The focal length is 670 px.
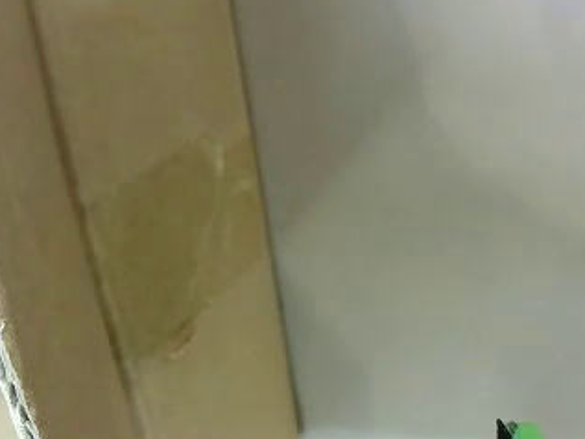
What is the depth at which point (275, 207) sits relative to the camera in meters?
0.257

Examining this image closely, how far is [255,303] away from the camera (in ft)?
0.808

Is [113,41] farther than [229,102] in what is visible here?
No

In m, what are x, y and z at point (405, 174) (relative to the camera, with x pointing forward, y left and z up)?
(0.232, -0.039, 0.016)

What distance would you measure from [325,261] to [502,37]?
106 mm

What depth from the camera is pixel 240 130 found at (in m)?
0.240

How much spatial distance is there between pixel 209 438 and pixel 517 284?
0.386 ft

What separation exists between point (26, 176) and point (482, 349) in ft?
0.567

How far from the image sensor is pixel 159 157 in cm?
19.0

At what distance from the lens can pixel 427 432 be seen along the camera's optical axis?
0.256 meters

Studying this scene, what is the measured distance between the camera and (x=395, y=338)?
9.89 inches

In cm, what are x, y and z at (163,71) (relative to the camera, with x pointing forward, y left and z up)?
(19.1, 3.8, 4.4)

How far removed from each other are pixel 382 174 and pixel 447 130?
1.13 inches

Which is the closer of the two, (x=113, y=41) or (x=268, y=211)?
(x=113, y=41)

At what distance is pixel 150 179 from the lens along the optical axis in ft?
0.608

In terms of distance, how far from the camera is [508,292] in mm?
227

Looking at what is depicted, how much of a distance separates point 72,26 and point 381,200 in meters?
0.127

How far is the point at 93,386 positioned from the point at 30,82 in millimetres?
69

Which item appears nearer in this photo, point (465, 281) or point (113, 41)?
point (113, 41)

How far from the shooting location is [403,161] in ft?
0.758

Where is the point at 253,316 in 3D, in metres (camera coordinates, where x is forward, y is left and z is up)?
(0.243, 0.014, -0.035)
